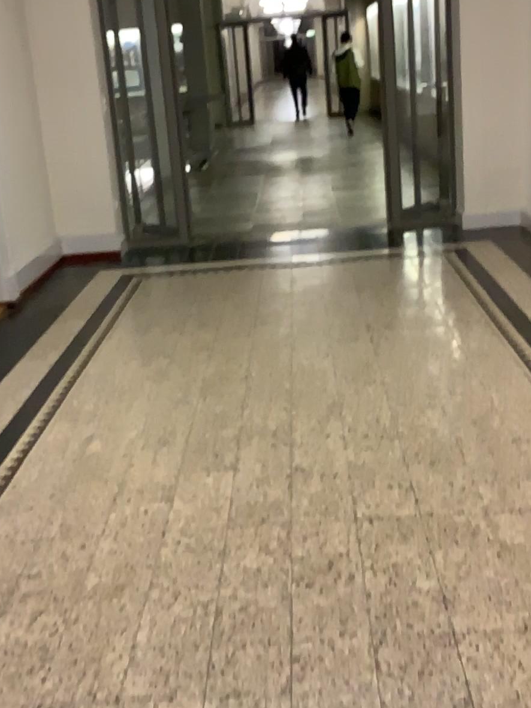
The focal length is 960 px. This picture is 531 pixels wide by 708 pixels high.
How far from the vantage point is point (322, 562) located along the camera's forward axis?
2828mm

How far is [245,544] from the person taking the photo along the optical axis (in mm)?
2971

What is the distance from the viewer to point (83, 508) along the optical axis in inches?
129

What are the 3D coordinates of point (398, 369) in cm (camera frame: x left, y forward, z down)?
(-60, 441, 7)

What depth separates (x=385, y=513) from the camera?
3.07m

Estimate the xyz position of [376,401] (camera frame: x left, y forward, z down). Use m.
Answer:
(-0.46, 4.05, 0.19)

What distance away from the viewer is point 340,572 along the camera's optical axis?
9.10 ft

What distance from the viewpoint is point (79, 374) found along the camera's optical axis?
4629mm

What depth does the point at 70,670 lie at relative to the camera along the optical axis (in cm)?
244

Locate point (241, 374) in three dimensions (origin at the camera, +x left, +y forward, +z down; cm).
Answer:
(11, 453, 9)

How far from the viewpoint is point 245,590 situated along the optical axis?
2.74 meters

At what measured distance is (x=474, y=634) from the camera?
7.97 feet
